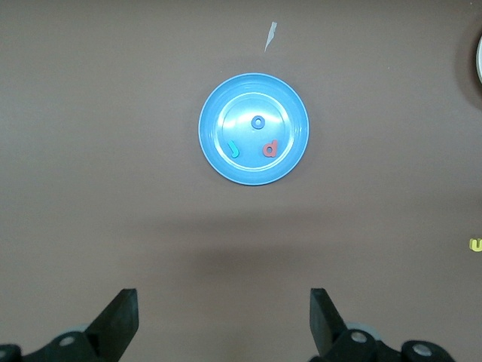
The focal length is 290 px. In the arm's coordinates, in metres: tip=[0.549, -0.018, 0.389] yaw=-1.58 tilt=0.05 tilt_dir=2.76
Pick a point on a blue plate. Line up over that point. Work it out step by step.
Blue plate: pixel (218, 150)
Going straight down, the gripper lands at: (241, 189)
Offset right in the picture ≈ -0.042 m
Offset up in the picture ≈ 0.076 m
Picture right, in the arm's axes = (cos(yaw), sin(yaw)) = (cos(-1.58), sin(-1.58)) = (-0.009, -1.000)
Picture up, in the arm's axes = (-sin(yaw), cos(yaw)) = (1.000, -0.009)
Move = offset right × picture right + offset up × picture up = -0.042 × (-0.009, -1.000) + 0.076 × (1.000, -0.009) = (0.076, 0.041) m
Goal = tip + move = (0.549, -0.018) + (0.076, 0.041) = (0.625, 0.023) m
Distance to move = √(0.076² + 0.041²) = 0.086 m
Lined up before the move (within 0.02 m)? 0.086 ≥ 0.02, so no
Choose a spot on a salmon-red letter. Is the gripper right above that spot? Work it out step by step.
Salmon-red letter: pixel (271, 148)
Going straight down, the gripper lands at: (241, 189)
Offset right in the picture ≈ 0.057 m
Offset up in the picture ≈ 0.076 m
Picture right, in the arm's axes = (cos(yaw), sin(yaw)) = (cos(-1.58), sin(-1.58)) = (-0.009, -1.000)
Picture up, in the arm's axes = (-sin(yaw), cos(yaw)) = (1.000, -0.009)
Move = offset right × picture right + offset up × picture up = 0.057 × (-0.009, -1.000) + 0.076 × (1.000, -0.009) = (0.075, -0.058) m
Goal = tip + move = (0.549, -0.018) + (0.075, -0.058) = (0.624, -0.076) m
Distance to move = √(0.075² + (-0.058)²) = 0.095 m
Lined up (within 0.02 m)? 0.095 ≥ 0.02, so no
